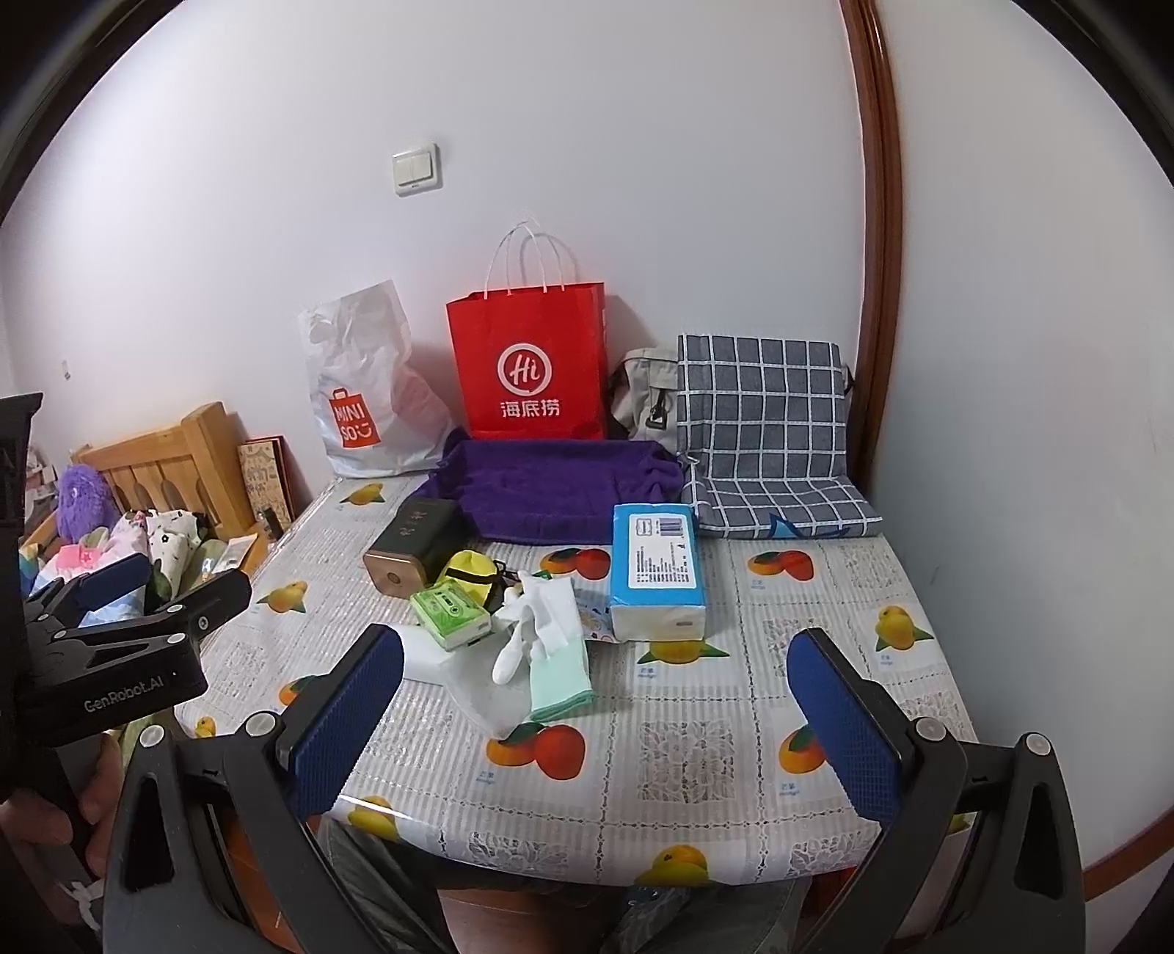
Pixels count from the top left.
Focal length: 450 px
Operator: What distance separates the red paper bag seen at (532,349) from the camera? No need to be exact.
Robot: Depth: 0.65 m.
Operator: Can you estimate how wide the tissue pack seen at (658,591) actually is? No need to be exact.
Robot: I'd put it at 0.09 m.
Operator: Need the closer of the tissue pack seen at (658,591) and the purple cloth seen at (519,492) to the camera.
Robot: Should be the tissue pack.
